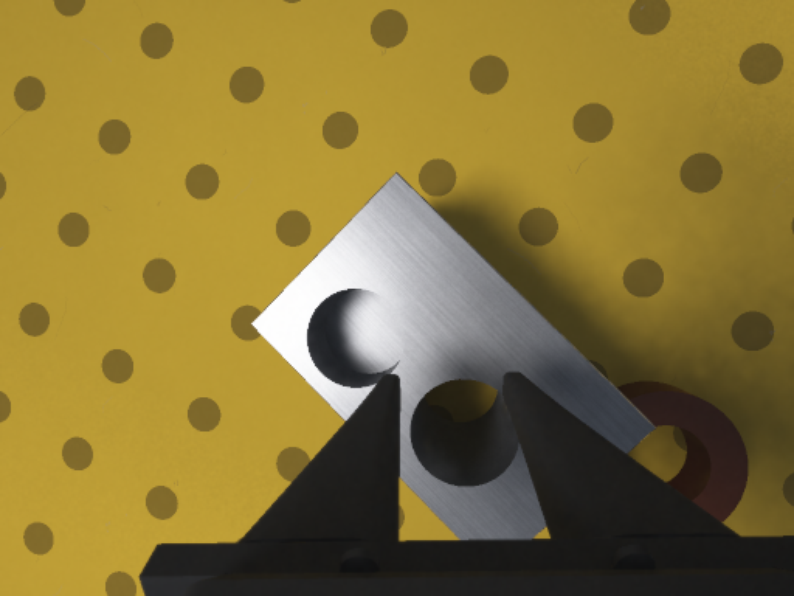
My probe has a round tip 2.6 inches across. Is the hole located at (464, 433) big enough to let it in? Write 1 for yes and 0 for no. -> 0
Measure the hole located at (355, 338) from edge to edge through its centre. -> 1.2 inches.
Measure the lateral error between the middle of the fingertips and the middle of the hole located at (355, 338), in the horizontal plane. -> 1.2 inches.
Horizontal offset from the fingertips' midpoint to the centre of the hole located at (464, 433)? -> 0.8 inches.
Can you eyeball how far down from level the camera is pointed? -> 83°.
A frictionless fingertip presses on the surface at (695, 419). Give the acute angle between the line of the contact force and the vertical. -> 0°.
